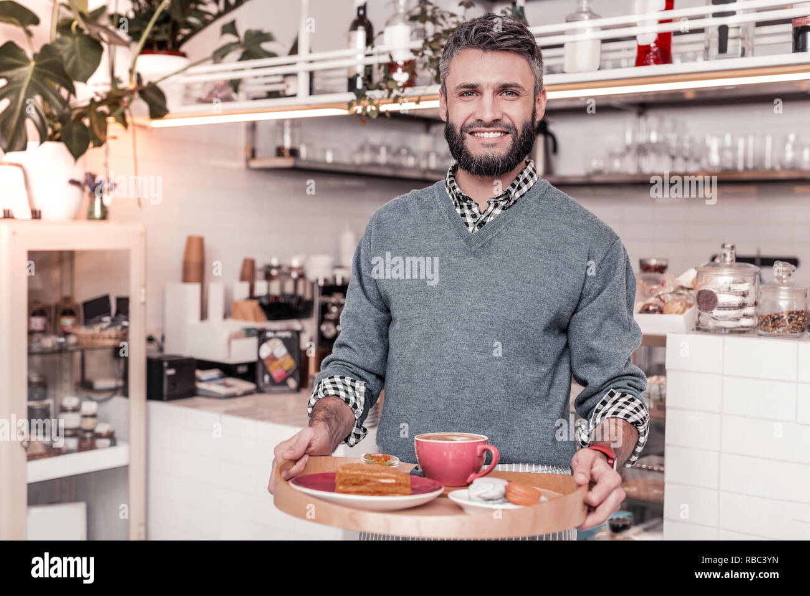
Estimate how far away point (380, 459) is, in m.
1.221
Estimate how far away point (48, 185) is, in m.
2.852
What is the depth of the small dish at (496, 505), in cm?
102.1
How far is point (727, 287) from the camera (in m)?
2.184
